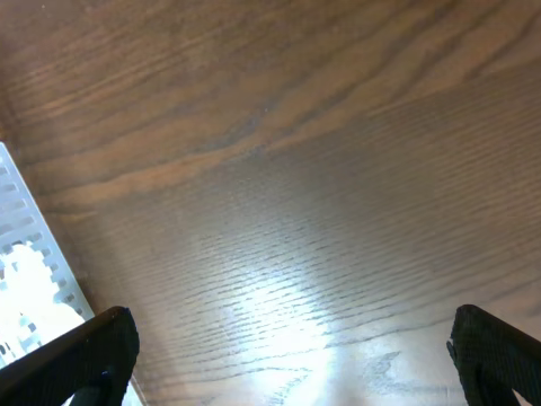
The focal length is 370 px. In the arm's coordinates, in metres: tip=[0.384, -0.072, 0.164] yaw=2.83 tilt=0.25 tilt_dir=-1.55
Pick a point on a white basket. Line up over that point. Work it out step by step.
White basket: pixel (3, 277)
Where the gripper would land: (308, 203)
Error right in the picture ~ -0.201 m
Error up in the picture ~ -0.046 m
Picture right, in the arm's axes = (cos(yaw), sin(yaw)) = (cos(2.83), sin(2.83)) = (-0.952, 0.307)
Picture up, in the arm's axes = (-sin(yaw), cos(yaw)) = (-0.307, -0.952)
Move = error right * picture right + error up * picture up = -0.201 * (-0.952, 0.307) + (-0.046) * (-0.307, -0.952) = (0.205, -0.018) m
Target = tip + move = (0.384, -0.072) + (0.205, -0.018) = (0.589, -0.090) m
Distance to move = sqrt(0.205**2 + (-0.018)**2) = 0.206 m
Lined up before moving (within 0.02 m)? 0.206 >= 0.02, so no
